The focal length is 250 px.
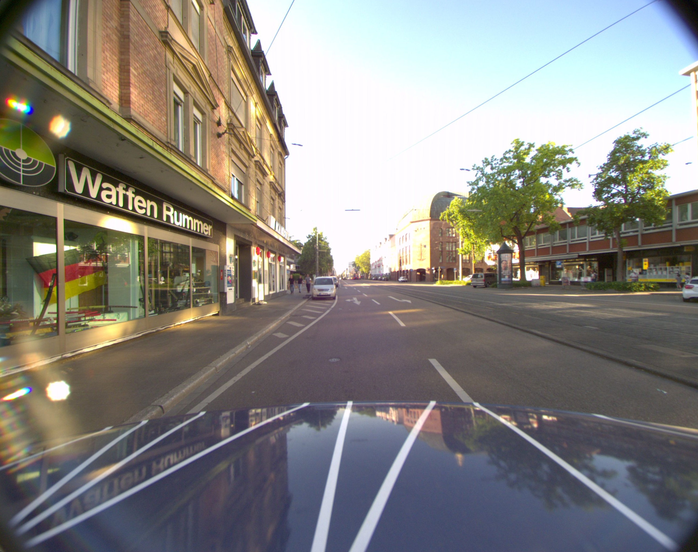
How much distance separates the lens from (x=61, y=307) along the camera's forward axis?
4791 mm

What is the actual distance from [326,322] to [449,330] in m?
4.19

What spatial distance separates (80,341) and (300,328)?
16.1 ft

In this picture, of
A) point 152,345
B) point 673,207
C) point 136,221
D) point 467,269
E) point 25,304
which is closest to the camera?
point 25,304

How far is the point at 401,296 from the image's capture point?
18878mm

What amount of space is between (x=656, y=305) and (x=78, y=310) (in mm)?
23130

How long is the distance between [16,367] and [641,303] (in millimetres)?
23602

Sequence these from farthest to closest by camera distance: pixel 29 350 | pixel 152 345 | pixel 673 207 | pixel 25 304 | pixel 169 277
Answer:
pixel 673 207, pixel 169 277, pixel 152 345, pixel 25 304, pixel 29 350

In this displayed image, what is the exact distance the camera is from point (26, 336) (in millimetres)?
4297

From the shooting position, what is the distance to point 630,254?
25.5 meters

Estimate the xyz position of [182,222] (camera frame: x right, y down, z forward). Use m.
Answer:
(-4.71, -1.57, 6.86)

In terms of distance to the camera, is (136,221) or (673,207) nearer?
(136,221)

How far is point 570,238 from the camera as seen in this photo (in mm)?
29709

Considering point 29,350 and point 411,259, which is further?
point 411,259

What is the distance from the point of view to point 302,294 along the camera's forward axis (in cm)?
2267

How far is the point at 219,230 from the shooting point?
9.46 m

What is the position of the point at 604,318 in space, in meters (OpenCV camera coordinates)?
(8.52, 1.33, 8.23)

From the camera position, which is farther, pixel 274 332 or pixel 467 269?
pixel 467 269

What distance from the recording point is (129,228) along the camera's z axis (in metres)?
5.40

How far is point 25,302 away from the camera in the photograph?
432cm

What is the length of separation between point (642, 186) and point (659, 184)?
2204 millimetres

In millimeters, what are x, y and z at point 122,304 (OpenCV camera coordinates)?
(-5106, 572, 5487)

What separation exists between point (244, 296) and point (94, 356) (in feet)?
27.3
